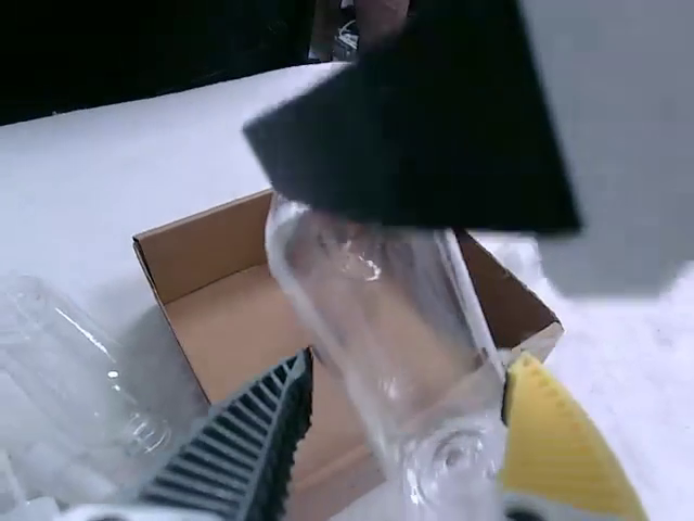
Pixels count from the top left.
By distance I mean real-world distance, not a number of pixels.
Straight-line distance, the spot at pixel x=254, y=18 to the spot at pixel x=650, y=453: 58.5 centimetres.
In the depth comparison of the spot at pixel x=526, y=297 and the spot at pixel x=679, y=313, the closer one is the spot at pixel x=526, y=297.
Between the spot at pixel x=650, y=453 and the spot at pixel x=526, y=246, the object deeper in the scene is the spot at pixel x=526, y=246.
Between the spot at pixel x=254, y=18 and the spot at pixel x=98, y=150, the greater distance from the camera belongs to the spot at pixel x=254, y=18.
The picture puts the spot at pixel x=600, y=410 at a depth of 26.2 centimetres.
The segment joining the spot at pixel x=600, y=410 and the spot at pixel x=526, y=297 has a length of 7.6 centimetres.
